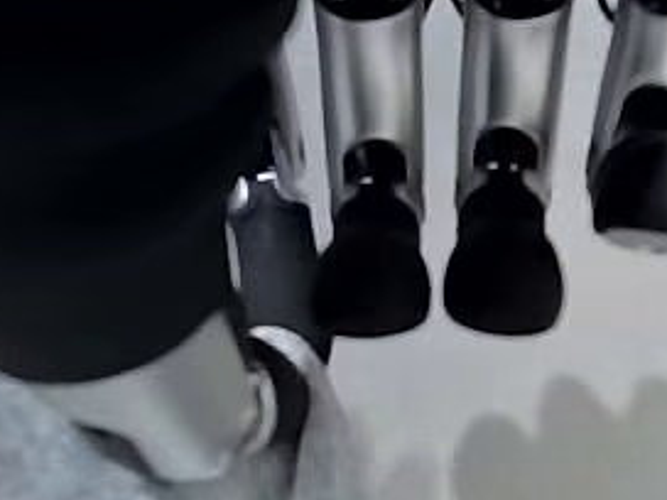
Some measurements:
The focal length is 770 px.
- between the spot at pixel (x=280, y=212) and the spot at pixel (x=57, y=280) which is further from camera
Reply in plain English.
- Comparing the spot at pixel (x=57, y=280) and the spot at pixel (x=280, y=212), the more distant object is the spot at pixel (x=280, y=212).
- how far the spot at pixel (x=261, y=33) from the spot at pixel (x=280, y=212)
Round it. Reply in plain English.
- The direct distance between the spot at pixel (x=261, y=33) and the spot at pixel (x=280, y=212) works out to 10 cm.
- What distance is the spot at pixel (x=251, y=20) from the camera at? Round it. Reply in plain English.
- The spot at pixel (x=251, y=20) has a depth from the camera of 6 cm.
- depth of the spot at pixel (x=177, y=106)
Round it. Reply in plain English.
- The spot at pixel (x=177, y=106) sits 7 cm from the camera.
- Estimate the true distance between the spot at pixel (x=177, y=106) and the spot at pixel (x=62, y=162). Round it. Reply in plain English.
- The straight-line distance between the spot at pixel (x=177, y=106) and the spot at pixel (x=62, y=162) is 1 cm.
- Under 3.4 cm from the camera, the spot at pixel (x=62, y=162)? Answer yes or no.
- No
